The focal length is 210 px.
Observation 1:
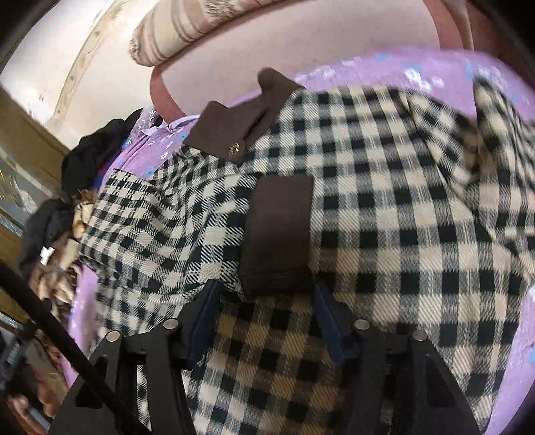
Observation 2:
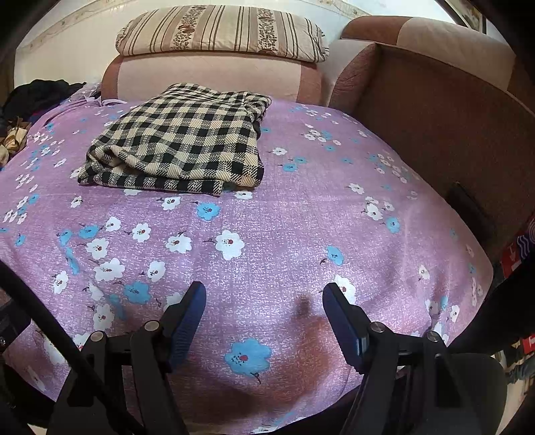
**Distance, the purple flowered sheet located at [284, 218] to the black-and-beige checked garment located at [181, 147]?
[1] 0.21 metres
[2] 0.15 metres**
2

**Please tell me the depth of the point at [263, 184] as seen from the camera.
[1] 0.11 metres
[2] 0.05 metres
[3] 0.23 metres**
3

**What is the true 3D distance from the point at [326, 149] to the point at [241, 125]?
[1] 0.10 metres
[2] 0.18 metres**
2

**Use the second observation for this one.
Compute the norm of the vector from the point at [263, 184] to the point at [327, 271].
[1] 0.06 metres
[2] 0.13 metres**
2

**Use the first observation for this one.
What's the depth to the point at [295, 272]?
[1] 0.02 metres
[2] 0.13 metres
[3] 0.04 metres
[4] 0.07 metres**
2

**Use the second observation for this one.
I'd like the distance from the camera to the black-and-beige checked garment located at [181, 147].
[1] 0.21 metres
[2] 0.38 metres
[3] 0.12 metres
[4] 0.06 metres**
1

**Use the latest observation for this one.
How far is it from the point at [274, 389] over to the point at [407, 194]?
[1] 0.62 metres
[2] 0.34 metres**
2

